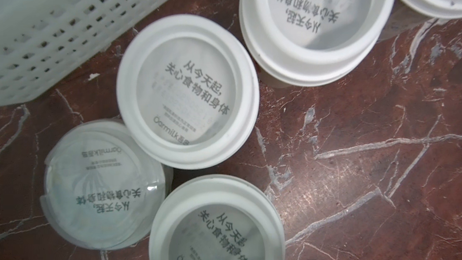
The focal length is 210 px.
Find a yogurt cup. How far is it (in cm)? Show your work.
Position in the image: (186, 76)
Opposite edges: (129, 128), (248, 54)
Size in pixels = sqrt((248 - 129)**2 + (128 - 54)**2) = 140 px
True size ~ 6.5 cm
Distance from the camera = focal length * true size / size in pixels = 210 * 6.5 / 140 = 9.8 cm
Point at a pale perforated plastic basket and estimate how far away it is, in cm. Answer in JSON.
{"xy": [16, 22], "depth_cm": 7.5}
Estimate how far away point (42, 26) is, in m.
0.102
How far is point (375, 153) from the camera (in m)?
0.176
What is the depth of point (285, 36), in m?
0.096
